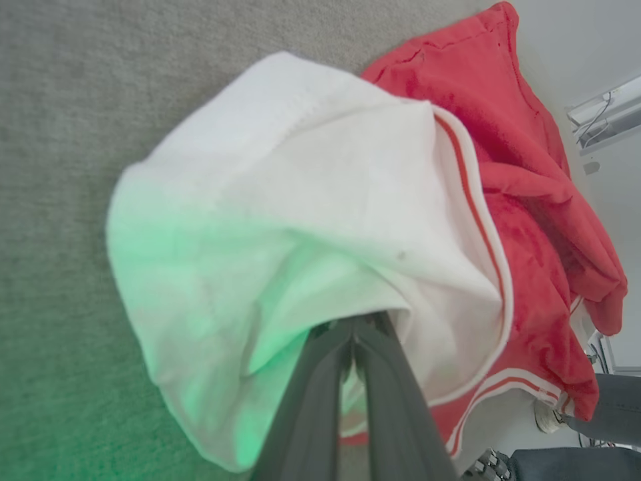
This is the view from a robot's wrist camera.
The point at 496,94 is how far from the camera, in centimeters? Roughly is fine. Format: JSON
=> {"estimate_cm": 24}
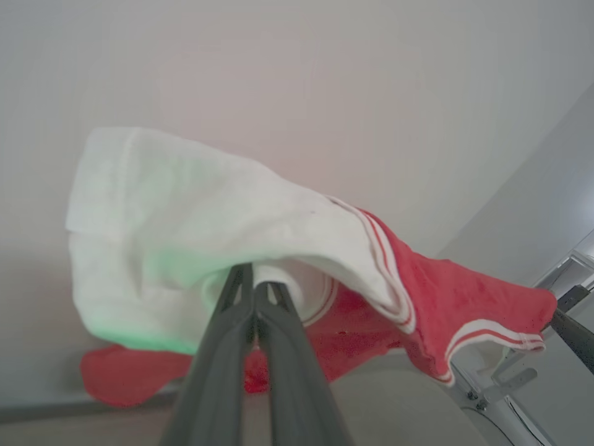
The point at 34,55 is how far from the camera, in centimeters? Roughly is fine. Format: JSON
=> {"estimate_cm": 16}
